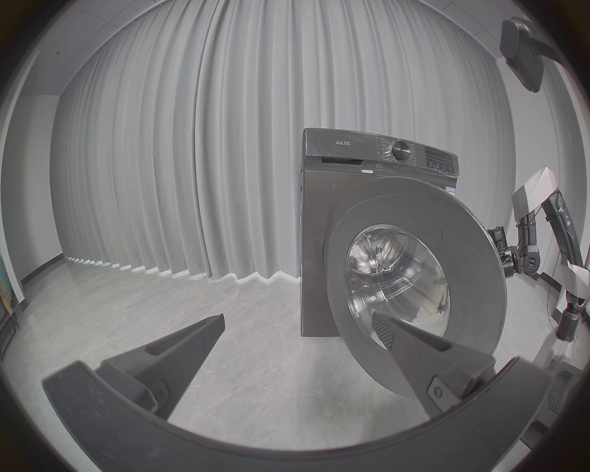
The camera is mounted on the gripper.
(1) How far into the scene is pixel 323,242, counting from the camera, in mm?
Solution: 501
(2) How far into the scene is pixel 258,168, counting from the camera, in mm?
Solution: 888
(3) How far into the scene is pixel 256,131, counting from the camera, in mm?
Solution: 812
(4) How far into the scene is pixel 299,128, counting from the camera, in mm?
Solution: 831
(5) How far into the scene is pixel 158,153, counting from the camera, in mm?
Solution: 818
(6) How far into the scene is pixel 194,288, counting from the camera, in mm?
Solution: 1001
